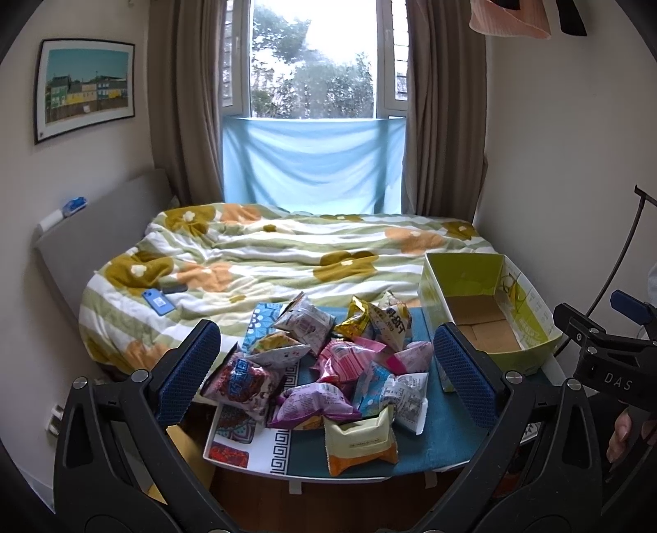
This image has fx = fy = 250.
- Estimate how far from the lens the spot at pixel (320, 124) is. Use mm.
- about 1502 mm
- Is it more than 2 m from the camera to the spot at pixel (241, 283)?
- no
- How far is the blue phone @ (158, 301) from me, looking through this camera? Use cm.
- about 84 cm
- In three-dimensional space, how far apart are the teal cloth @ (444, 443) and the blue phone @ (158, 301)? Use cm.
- about 104 cm
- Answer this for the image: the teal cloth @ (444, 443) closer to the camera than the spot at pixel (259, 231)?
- yes
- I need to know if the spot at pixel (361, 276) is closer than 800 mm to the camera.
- no
